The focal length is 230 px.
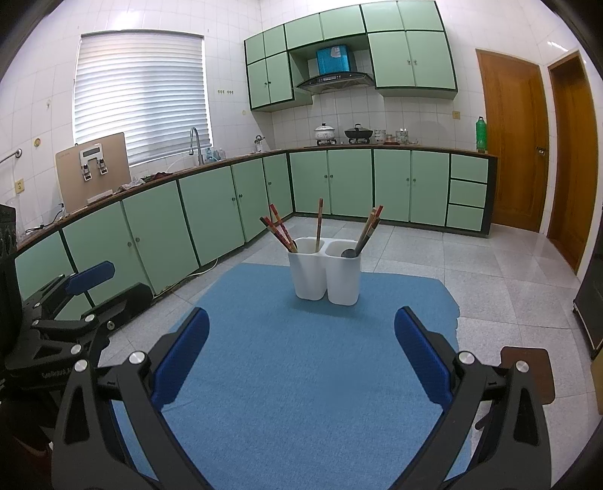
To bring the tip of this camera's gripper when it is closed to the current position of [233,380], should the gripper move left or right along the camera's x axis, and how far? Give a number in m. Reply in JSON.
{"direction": "left", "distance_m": 0.114}

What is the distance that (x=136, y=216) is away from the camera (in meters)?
1.128

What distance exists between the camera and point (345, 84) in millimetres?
2007

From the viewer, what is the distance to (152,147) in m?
1.560

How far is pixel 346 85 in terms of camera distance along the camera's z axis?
201.1 centimetres

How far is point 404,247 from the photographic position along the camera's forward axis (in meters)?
1.711

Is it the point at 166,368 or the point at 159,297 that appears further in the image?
the point at 159,297

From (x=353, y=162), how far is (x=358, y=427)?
6.989 ft

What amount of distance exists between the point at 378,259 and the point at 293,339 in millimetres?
1332

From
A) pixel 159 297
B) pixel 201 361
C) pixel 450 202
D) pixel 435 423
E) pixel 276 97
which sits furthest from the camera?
pixel 276 97

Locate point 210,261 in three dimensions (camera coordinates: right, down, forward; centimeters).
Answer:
(-70.6, 11.0, 169.5)

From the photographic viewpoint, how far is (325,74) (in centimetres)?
179.7

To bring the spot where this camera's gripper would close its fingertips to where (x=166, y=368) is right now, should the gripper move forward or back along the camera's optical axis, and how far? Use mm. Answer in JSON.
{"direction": "back", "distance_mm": 60}

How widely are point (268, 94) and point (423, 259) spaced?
234.1 centimetres

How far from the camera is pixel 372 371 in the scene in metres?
0.318

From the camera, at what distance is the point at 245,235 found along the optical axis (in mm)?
1958

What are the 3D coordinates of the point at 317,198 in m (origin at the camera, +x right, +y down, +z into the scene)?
(0.164, -0.509, 2.421)

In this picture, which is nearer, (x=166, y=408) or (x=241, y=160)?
(x=166, y=408)

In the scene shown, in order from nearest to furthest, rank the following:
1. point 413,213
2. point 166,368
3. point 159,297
point 166,368 < point 159,297 < point 413,213

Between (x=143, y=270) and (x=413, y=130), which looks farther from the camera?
(x=413, y=130)

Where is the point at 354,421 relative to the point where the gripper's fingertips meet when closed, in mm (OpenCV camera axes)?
(71, 201, 114)

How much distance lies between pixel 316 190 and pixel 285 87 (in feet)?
4.023

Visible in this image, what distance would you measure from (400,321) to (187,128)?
2.363 metres

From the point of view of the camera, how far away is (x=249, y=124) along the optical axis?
246.5 centimetres

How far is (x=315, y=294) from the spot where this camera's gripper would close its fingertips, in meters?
0.371

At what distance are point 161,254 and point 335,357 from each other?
1.387 meters

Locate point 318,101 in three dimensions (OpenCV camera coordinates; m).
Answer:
(0.195, -1.748, 2.389)
